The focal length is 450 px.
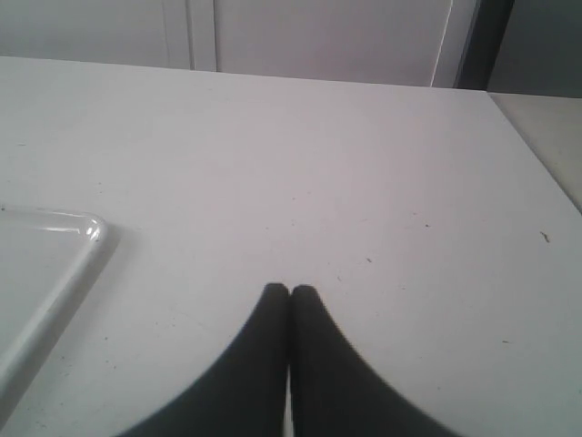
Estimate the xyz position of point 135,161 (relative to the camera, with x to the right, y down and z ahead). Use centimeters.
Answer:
(-16.6, -4.1, 48.4)

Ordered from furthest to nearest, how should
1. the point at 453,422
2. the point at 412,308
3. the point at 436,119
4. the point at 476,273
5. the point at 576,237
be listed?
the point at 436,119, the point at 576,237, the point at 476,273, the point at 412,308, the point at 453,422

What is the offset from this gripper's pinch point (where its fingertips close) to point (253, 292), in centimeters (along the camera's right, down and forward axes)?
(-2.7, 3.8, 21.9)

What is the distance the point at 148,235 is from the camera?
386mm

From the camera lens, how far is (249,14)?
108.3 cm

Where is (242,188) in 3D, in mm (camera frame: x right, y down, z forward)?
(-48, -11, 451)

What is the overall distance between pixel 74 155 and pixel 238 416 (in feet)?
1.61

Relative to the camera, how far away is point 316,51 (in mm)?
1116

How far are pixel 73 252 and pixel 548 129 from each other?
60.2 centimetres

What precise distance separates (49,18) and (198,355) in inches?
45.81

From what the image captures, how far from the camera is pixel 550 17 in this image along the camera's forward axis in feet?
2.94

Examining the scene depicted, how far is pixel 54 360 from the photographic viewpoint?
0.939ft

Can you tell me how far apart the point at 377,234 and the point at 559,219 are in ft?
0.61

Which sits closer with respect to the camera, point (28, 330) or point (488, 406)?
point (488, 406)

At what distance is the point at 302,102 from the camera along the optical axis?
2.102 feet

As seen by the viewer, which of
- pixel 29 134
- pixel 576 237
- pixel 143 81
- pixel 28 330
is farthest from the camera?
pixel 143 81

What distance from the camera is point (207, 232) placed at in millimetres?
393

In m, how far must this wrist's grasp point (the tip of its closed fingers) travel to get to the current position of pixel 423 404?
0.20

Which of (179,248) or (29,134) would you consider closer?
(179,248)

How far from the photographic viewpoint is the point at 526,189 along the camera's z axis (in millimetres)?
479

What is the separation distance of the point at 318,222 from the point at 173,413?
352mm

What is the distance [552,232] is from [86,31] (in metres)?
1.16

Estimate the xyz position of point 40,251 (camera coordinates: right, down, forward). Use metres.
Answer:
(-0.200, 0.042, 0.364)

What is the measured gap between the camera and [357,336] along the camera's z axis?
0.31 metres

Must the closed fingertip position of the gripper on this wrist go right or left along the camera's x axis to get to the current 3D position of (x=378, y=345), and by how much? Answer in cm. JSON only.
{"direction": "right", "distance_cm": 6.1}

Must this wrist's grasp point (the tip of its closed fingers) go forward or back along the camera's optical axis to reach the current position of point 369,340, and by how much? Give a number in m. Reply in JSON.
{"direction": "forward", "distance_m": 0.189}

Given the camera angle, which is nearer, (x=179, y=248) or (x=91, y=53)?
(x=179, y=248)
